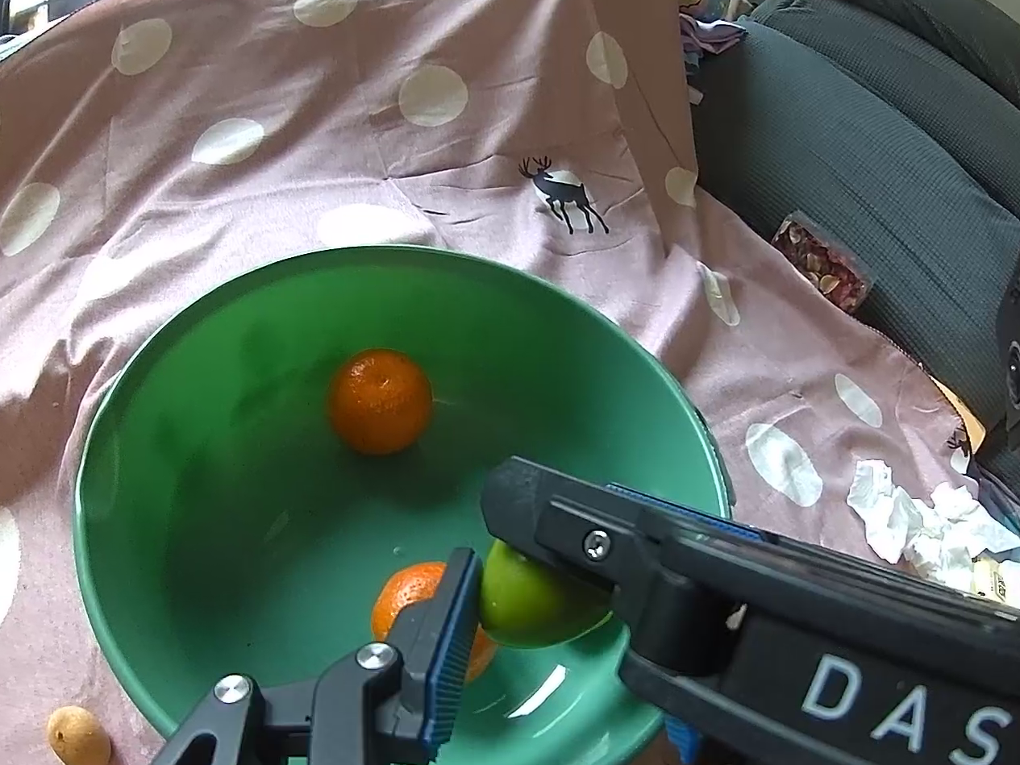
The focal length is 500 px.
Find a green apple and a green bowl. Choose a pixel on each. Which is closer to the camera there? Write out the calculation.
Green apple: pixel (530, 604), depth ≈ 10.3 cm
Green bowl: pixel (239, 543), depth ≈ 16.1 cm
Comparison: 10.3 < 16.1
Answer: green apple
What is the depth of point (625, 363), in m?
0.196
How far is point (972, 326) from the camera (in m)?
0.426
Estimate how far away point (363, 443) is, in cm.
19.4
